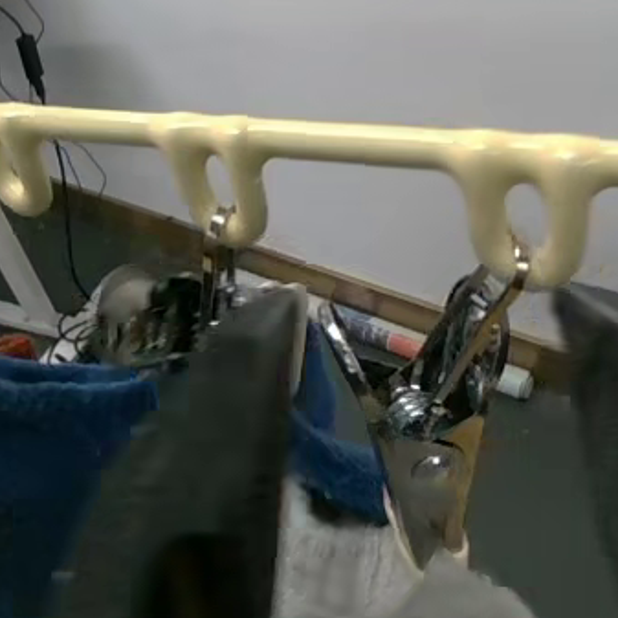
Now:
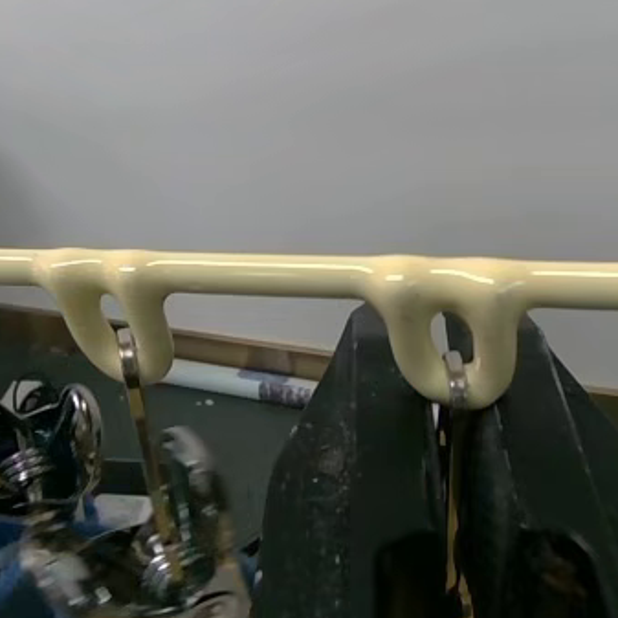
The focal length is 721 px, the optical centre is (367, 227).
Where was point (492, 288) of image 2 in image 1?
moved
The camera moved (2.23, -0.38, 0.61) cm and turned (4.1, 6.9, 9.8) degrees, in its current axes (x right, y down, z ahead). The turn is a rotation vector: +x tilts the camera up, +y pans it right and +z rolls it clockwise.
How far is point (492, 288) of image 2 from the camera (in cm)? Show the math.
In image 1: it moved, so can't triangulate
Depth ≈ 7.0 cm
